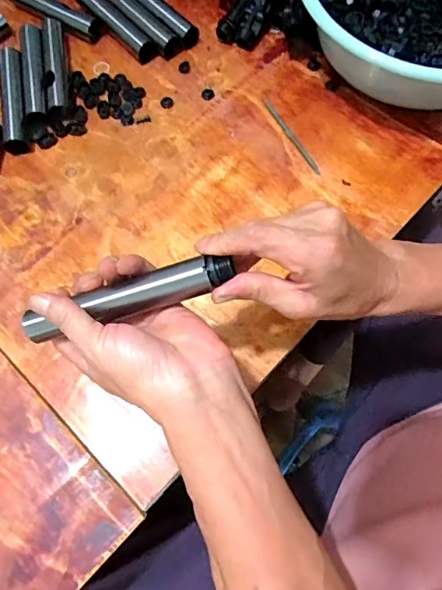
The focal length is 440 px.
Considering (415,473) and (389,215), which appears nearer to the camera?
(415,473)

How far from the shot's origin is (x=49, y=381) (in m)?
0.414

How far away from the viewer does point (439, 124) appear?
49.7 cm

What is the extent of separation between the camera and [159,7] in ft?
1.748

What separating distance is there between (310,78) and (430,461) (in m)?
0.429

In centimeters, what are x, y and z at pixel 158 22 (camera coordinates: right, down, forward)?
(-7.5, -32.9, 52.7)

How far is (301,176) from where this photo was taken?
18.86 inches

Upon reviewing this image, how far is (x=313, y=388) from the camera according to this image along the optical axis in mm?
1037

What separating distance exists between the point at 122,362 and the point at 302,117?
0.374 metres

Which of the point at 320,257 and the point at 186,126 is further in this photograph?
the point at 186,126

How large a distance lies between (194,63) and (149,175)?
0.541 feet

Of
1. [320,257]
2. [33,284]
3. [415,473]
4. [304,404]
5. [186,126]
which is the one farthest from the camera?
[304,404]

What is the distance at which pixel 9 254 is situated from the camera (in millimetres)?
455

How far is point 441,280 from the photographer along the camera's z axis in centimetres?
32.0

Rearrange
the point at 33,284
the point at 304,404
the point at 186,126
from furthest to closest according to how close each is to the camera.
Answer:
the point at 304,404, the point at 186,126, the point at 33,284

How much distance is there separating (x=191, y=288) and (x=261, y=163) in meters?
0.248

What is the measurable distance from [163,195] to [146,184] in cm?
2.4

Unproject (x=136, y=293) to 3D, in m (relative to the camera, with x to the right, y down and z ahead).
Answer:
(-0.058, -0.001, 0.302)

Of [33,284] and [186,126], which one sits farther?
[186,126]

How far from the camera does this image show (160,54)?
52.8 centimetres

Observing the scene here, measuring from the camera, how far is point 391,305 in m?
0.317

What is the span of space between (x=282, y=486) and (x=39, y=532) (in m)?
0.229

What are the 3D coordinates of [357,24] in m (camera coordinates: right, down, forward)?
(0.155, -0.308, 0.497)
